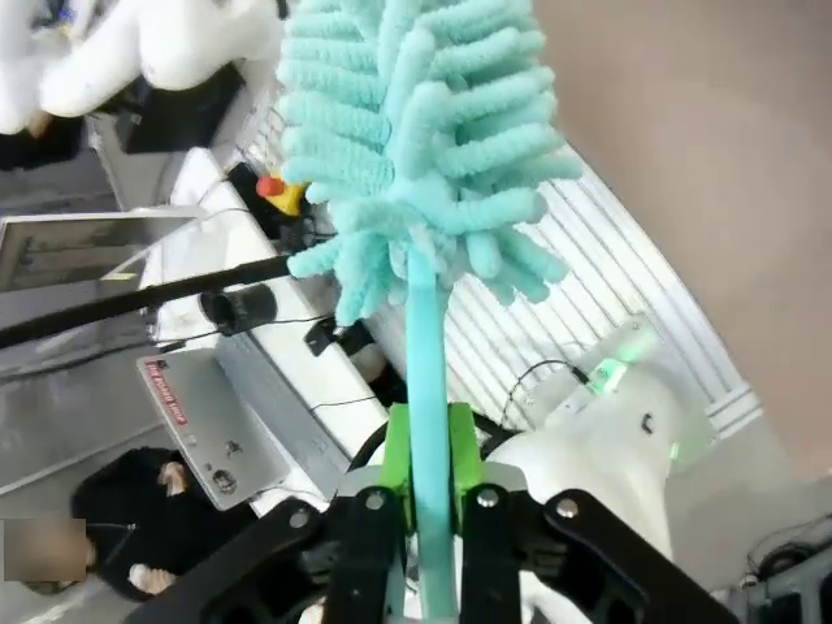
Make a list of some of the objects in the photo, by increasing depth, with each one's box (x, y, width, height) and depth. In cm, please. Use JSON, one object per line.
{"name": "computer monitor", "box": [0, 208, 198, 86], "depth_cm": 60.7}
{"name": "black cylindrical object", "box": [199, 283, 78, 52], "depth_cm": 81.8}
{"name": "red emergency stop button", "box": [256, 176, 30, 22], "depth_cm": 82.6}
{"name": "silver laptop", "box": [138, 348, 152, 162], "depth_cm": 86.4}

